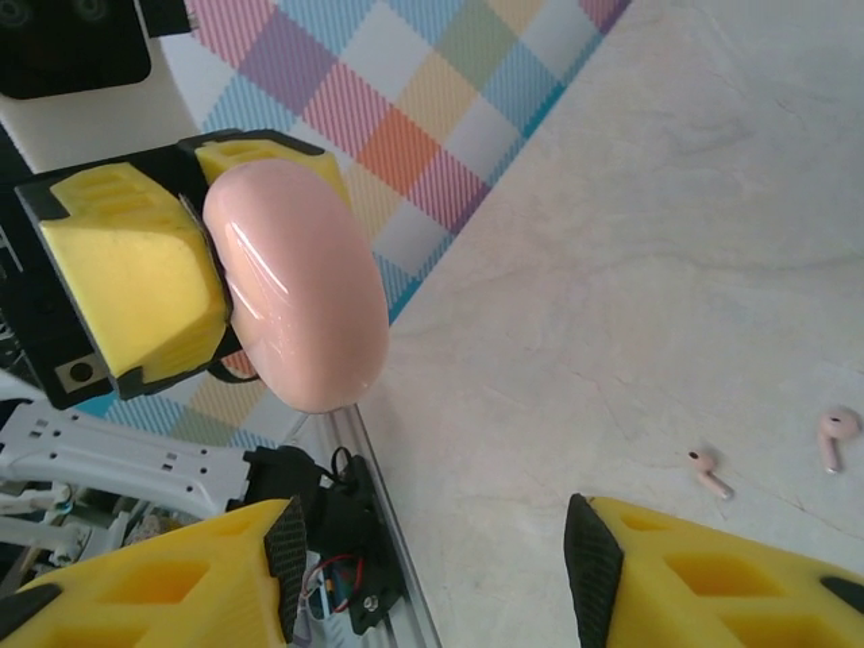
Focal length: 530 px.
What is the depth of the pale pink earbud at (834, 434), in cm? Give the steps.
Physical span ≈ 3.1 cm
Endpoints: (822, 460), (847, 408)
Span in pixels = √((847 − 822)² + (460 − 408)²) = 58 px
Distance from the camera = focal length × physical span ÷ span in pixels = 530 × 3.1 ÷ 58 = 28.3 cm
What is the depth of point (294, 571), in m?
0.087
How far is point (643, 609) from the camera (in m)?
0.061
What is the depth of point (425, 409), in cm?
58.5
